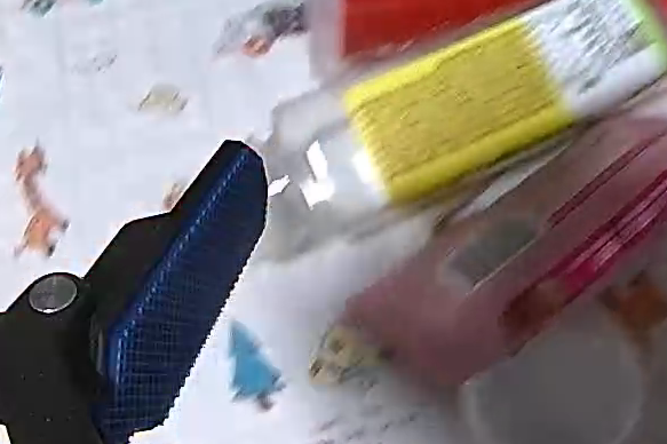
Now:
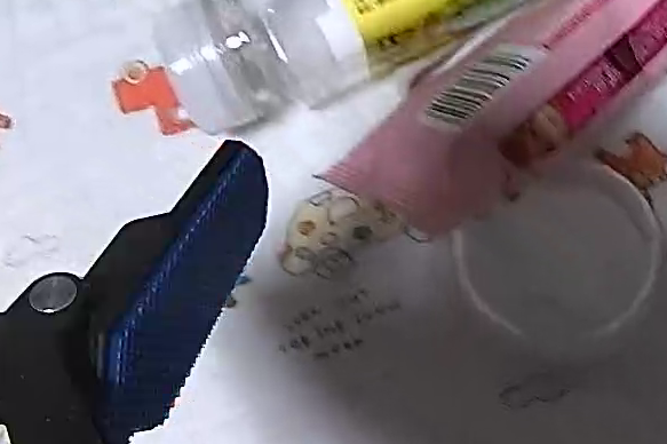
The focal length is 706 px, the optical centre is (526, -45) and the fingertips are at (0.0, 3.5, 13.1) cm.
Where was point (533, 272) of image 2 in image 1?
[533, 407]
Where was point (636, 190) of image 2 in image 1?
[631, 336]
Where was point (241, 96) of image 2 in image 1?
[283, 231]
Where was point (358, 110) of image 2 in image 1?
[387, 242]
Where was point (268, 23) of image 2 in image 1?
[308, 161]
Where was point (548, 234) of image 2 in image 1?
[548, 376]
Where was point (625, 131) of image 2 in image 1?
[627, 279]
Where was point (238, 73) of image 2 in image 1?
[281, 213]
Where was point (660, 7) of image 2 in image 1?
[661, 183]
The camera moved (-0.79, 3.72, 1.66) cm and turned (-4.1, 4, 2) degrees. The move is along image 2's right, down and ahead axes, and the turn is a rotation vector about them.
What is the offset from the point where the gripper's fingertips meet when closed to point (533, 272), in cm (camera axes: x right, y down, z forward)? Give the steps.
Match in image 1: (533, 407)
Lens distortion: too large to triangulate
Depth by eye ~ 18.5 cm
Right of the camera ~ 0.2 cm
Down from the camera ~ 9.0 cm
From the fingertips = (right, down, depth) - fingertips = (0.2, 9.0, 18.5) - (0.0, 3.5, 13.1) = (0.2, 5.5, 5.4) cm
Would the fingertips close on that exact spot? no
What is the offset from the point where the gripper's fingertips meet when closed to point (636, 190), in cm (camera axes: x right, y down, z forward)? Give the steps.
Match in image 1: (631, 336)
Lens distortion: too large to triangulate
Depth by eye ~ 20.3 cm
Right of the camera ~ 3.3 cm
Down from the camera ~ 7.1 cm
From the fingertips = (right, down, depth) - fingertips = (3.3, 7.1, 20.3) - (0.0, 3.5, 13.1) = (3.3, 3.6, 7.2) cm
Would the fingertips close on that exact spot? no
